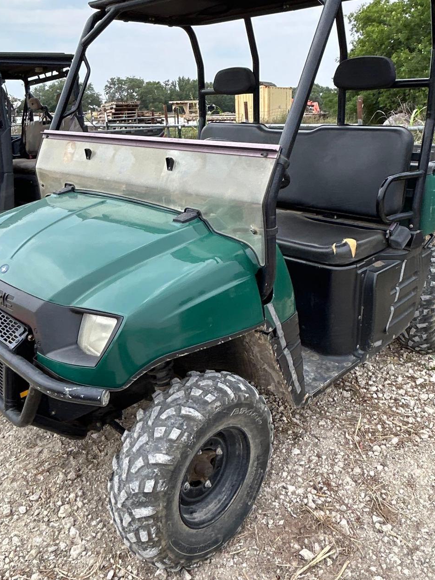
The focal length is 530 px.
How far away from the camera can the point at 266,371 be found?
2.11 metres

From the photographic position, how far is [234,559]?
200 centimetres

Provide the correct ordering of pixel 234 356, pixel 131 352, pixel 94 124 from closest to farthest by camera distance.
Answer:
pixel 131 352, pixel 234 356, pixel 94 124

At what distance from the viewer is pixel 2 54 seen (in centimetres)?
562

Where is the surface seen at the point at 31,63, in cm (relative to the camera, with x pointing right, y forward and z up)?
(-209, 583, 254)

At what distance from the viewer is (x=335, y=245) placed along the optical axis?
2.32 metres

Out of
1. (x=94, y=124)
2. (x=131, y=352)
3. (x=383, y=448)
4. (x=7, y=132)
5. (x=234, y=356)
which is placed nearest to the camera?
(x=131, y=352)

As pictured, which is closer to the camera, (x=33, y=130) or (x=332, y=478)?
(x=332, y=478)

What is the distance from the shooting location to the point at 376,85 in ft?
7.91

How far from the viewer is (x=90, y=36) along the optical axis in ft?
8.49

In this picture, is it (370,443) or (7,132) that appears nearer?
(370,443)

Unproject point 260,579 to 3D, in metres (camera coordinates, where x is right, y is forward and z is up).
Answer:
(0.15, 1.93, -1.02)

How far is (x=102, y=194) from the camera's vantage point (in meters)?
2.37

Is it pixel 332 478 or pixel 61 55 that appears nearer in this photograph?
pixel 332 478

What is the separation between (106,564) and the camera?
199cm

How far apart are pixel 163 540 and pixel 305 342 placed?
3.90 ft

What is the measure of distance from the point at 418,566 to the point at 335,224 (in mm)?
1608

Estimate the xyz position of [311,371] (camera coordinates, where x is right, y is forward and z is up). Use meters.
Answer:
(0.43, 2.43, -0.37)

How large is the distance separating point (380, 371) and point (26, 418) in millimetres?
2173

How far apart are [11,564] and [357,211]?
2203 millimetres

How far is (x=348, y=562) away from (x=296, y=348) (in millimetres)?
797

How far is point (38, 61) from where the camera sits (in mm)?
5907

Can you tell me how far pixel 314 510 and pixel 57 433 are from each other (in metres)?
1.09
